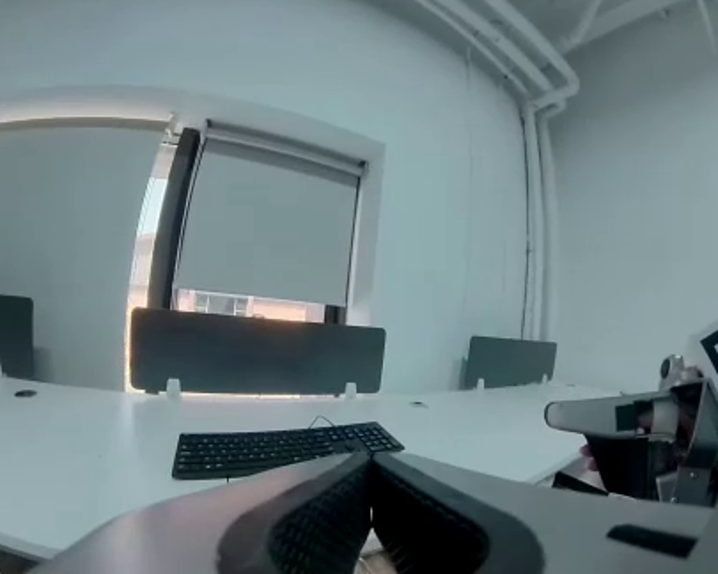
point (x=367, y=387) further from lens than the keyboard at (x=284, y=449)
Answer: yes
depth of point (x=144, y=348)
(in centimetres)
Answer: 62 centimetres
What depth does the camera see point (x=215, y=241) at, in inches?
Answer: 38 inches
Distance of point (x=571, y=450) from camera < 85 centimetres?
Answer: yes
